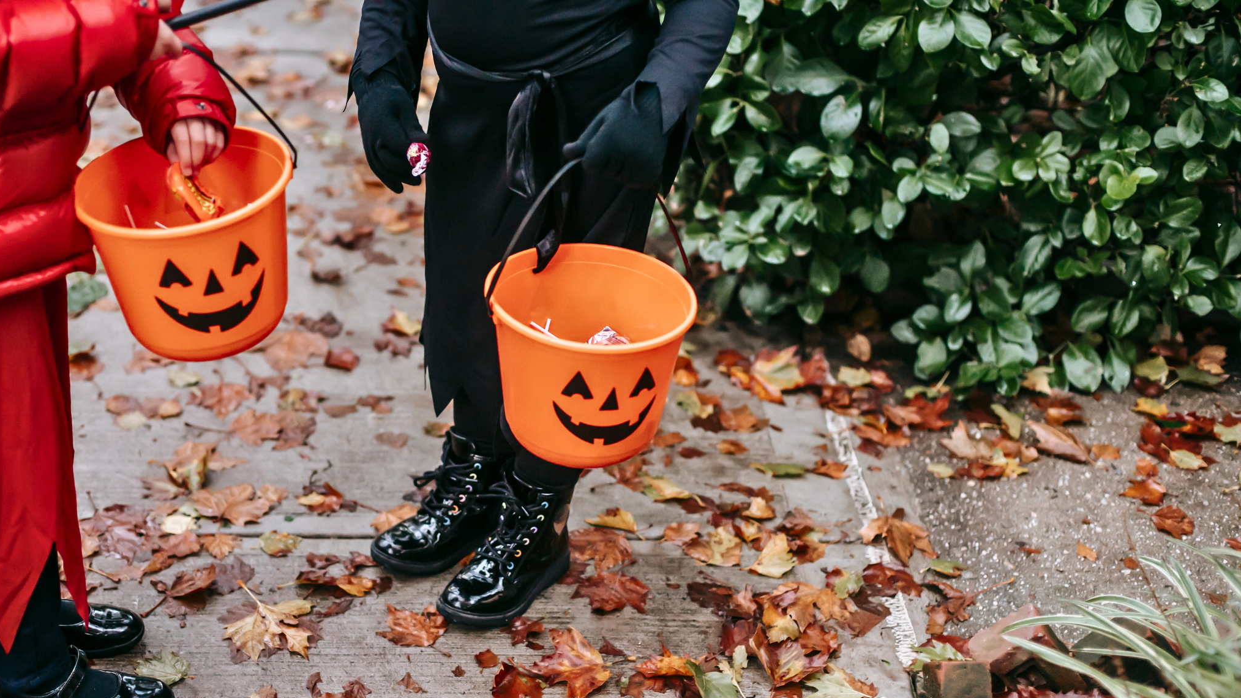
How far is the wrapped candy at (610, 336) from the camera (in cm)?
199.4
